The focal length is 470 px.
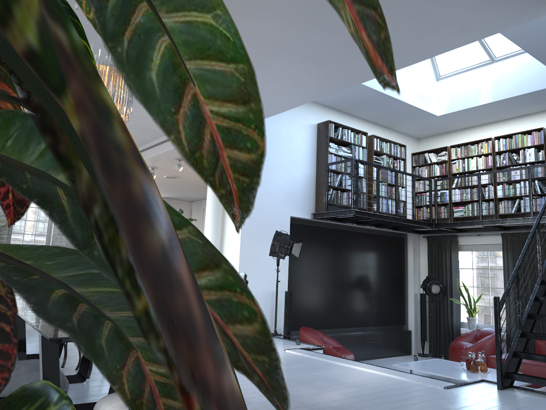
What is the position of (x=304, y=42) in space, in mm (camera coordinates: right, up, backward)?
(322, 1477, -4884)

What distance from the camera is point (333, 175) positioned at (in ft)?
27.0

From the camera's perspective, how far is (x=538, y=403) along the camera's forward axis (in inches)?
153

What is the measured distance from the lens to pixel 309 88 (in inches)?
239

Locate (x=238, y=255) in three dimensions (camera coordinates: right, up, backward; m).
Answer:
(-0.52, -1.05, -7.10)

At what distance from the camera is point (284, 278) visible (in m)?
7.58

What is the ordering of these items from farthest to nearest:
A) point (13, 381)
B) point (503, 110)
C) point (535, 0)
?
point (503, 110)
point (535, 0)
point (13, 381)

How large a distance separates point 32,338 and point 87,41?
20.3 ft

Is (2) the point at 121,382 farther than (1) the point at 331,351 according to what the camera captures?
No

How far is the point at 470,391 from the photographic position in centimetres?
423

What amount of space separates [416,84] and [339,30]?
4443mm

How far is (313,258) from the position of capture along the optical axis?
8.19 metres

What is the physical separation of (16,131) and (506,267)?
916cm

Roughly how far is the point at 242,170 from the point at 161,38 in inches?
11.0

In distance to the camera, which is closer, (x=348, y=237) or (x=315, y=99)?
(x=315, y=99)

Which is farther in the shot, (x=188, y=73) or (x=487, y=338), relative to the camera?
(x=487, y=338)

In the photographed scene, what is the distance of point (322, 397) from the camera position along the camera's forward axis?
3777mm

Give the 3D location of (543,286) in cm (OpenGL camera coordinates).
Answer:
(295, -109, -515)

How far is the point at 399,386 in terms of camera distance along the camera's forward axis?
4273mm

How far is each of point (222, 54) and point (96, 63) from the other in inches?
112

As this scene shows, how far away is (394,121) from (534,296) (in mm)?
5015

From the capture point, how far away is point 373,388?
4.17 meters

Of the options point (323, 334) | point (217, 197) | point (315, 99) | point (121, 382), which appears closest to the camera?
point (217, 197)
